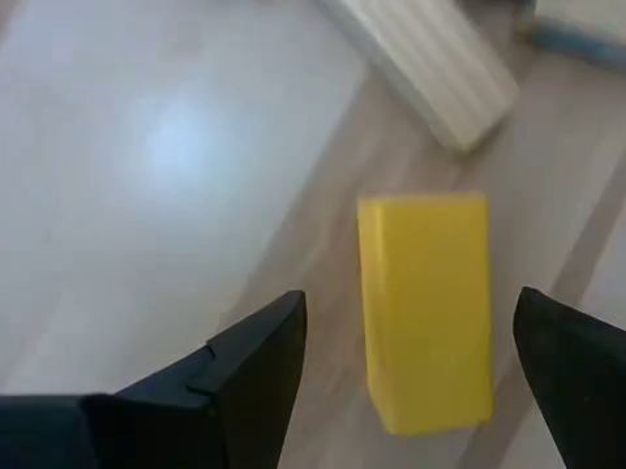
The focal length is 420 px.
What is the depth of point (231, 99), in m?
0.12
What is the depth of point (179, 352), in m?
0.12
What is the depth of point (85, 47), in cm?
11.2
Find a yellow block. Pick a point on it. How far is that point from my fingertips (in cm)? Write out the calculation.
Where the fingertips would meet: pixel (408, 312), depth ≈ 11.0 cm
Yellow block: pixel (424, 261), depth ≈ 10.2 cm
Forward = object depth − fingertip depth = 10.2 − 11.0 = -0.8 cm
Right of the fingertips ≈ 0.3 cm
Down from the fingertips ≈ -1.4 cm
Straight-line distance = √(forward² + right² + down²) = √((-0.8)² + 0.3² + (-1.4)²) = 1.6 cm
